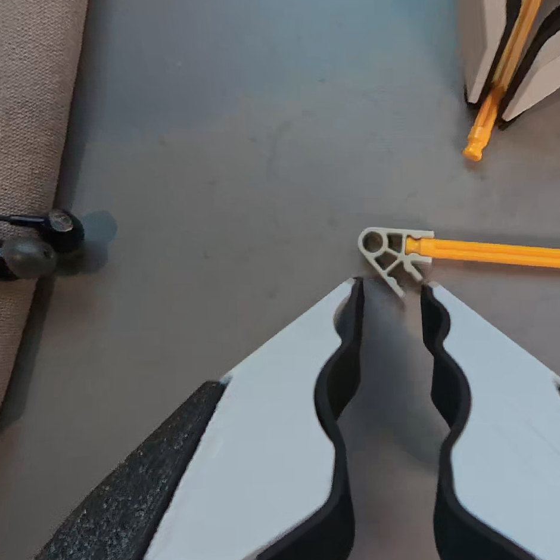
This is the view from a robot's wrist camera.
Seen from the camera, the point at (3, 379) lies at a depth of 18cm.
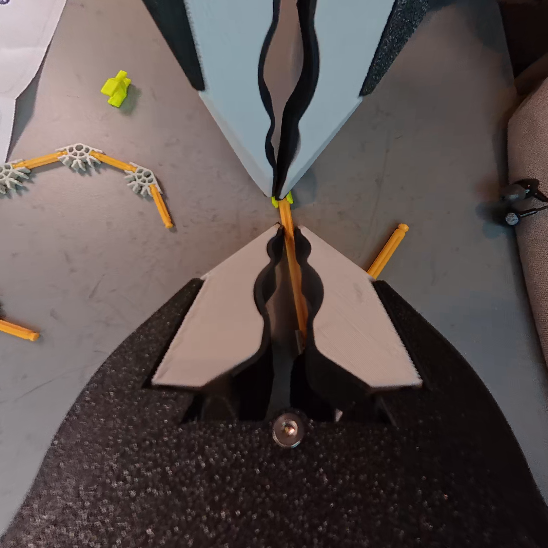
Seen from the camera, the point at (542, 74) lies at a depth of 21cm.
